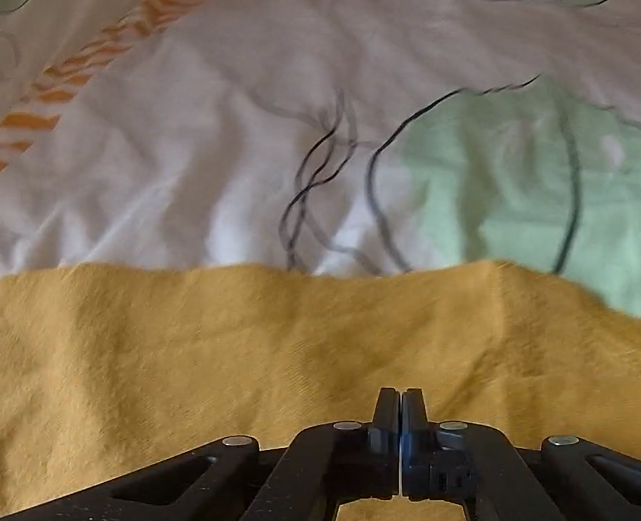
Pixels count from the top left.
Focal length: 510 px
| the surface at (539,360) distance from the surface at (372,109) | 0.226 metres |
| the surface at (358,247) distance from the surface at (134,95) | 0.236 metres |
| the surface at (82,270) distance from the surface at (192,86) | 0.197 metres |
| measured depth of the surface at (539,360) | 0.200 metres |
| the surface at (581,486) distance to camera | 0.070 metres |
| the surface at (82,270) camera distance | 0.233 metres |
